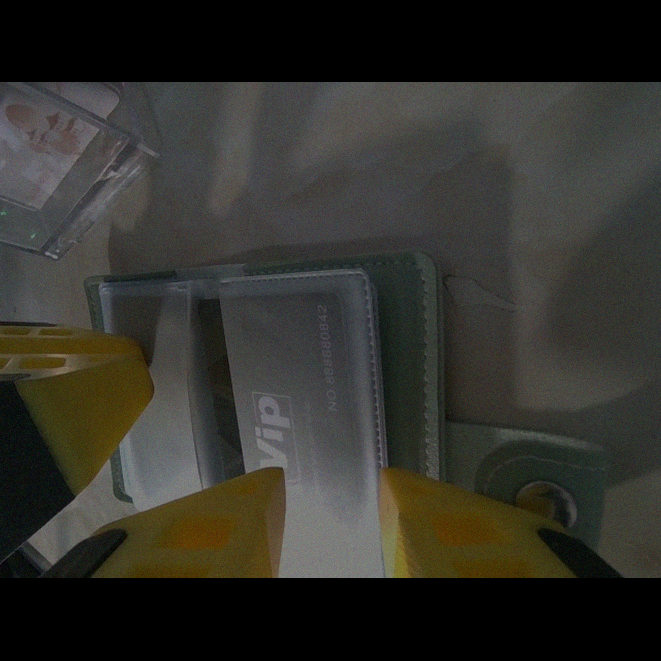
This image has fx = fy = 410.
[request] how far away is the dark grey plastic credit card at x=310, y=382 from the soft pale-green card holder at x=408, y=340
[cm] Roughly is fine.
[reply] 3 centimeters
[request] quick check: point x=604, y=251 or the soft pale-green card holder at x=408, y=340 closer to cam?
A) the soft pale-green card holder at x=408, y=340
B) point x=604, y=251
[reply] B) point x=604, y=251
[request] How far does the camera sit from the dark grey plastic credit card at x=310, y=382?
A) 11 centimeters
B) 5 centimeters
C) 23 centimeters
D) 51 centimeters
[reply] A) 11 centimeters
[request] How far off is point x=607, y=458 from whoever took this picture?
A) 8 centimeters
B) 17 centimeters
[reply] A) 8 centimeters
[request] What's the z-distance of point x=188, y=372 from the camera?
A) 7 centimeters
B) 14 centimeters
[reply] B) 14 centimeters
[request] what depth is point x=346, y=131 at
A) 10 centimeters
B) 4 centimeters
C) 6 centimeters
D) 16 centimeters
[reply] A) 10 centimeters
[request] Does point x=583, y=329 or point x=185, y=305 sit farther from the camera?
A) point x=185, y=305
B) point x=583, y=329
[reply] A) point x=185, y=305
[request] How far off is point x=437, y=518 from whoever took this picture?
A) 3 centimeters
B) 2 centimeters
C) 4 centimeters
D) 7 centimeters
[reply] D) 7 centimeters
